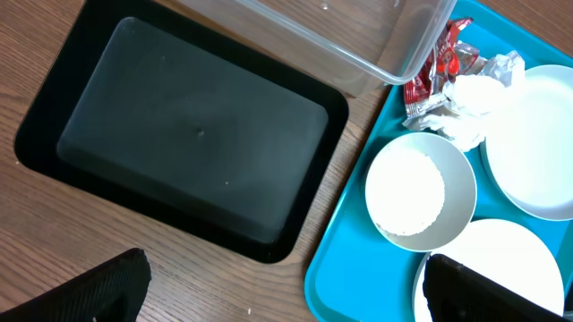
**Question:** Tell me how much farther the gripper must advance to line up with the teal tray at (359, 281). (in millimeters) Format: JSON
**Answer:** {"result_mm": 165}

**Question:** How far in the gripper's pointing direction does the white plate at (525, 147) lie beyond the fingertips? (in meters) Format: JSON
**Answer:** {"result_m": 0.260}

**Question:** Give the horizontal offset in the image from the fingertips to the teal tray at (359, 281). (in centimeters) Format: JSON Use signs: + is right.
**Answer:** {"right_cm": 8.2}

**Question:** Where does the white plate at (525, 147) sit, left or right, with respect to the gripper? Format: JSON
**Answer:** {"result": "right"}

